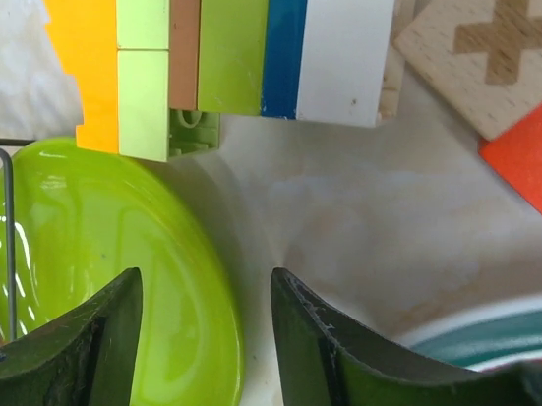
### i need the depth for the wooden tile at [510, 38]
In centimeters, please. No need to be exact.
9 centimetres.

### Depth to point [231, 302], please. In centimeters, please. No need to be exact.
15 centimetres.

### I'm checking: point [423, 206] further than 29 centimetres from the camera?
No.

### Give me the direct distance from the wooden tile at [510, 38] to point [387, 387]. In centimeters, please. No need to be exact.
7 centimetres.

